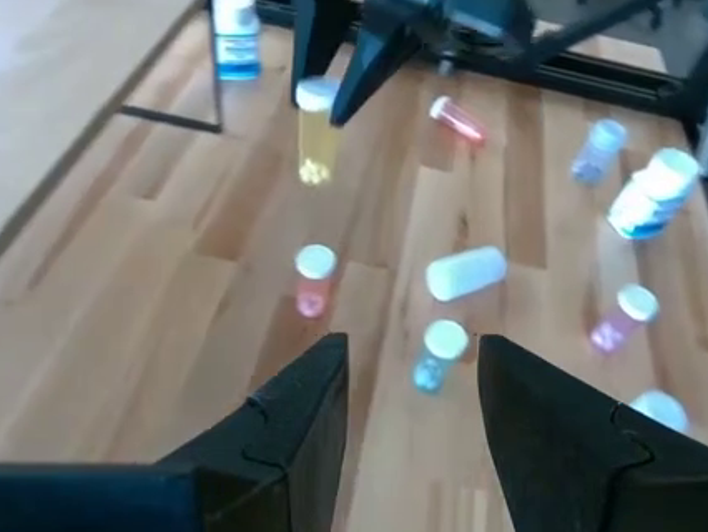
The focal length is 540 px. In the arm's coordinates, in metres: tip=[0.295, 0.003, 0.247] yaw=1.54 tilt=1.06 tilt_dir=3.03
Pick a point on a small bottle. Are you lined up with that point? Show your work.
Small bottle: pixel (446, 339)
Where the gripper would land if it went straight down: below the picture
Offset right in the picture: about 0.064 m
Offset up in the picture: about 0.136 m
Picture right, in the arm's axes = (cos(yaw), sin(yaw)) = (cos(1.54), sin(1.54)) = (0.031, 1.000)
Picture up, in the arm's axes = (-sin(yaw), cos(yaw)) = (-1.000, 0.031)
Move = offset right * picture right + offset up * picture up = 0.064 * (0.031, 1.000) + 0.136 * (-1.000, 0.031) = (-0.134, 0.068) m
New position = tip + move = (0.295, 0.003) + (-0.134, 0.068) = (0.161, 0.071) m
Length of the move = sqrt((-0.134)^2 + 0.068^2) = 0.150 m
Lined up (within 0.02 m)? 0.150 >= 0.02, so no
